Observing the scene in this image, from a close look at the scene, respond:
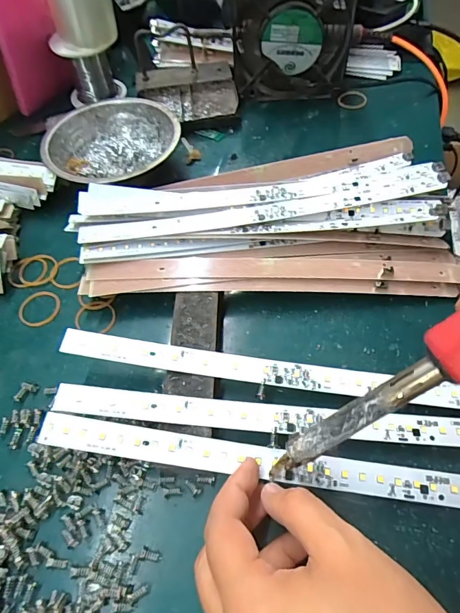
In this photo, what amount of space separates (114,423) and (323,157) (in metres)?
0.292

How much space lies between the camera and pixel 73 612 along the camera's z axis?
207mm

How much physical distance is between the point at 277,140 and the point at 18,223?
0.890 ft

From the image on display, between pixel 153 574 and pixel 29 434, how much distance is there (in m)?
0.116

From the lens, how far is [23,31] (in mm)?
405

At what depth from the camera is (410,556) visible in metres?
0.217

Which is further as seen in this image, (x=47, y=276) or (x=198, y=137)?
(x=198, y=137)

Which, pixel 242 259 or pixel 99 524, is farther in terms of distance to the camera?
pixel 242 259

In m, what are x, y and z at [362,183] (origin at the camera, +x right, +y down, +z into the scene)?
(0.107, -0.099, 0.323)

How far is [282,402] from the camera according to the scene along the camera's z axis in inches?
9.97

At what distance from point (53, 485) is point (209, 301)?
0.502 ft

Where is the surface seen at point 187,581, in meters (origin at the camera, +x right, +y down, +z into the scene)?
(-0.023, 0.148, 0.217)

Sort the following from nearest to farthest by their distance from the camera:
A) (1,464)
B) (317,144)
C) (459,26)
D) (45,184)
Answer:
(1,464) → (45,184) → (317,144) → (459,26)

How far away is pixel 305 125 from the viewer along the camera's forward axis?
1.426 feet

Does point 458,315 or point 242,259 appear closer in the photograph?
point 458,315

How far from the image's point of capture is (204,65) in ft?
1.581

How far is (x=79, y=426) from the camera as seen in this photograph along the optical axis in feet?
0.760

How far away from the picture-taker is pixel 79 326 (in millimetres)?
310

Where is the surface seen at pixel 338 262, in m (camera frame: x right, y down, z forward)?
(0.083, -0.034, 0.306)

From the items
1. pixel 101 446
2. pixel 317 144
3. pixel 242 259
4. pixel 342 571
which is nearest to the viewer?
pixel 342 571

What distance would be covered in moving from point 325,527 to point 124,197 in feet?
0.883

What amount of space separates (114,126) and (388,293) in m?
0.330

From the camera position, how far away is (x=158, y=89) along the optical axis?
463mm
